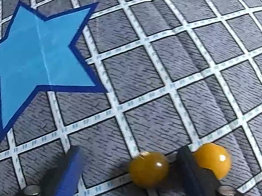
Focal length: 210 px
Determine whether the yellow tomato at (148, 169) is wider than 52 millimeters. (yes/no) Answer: no
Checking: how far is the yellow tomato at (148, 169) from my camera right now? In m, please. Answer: 0.106
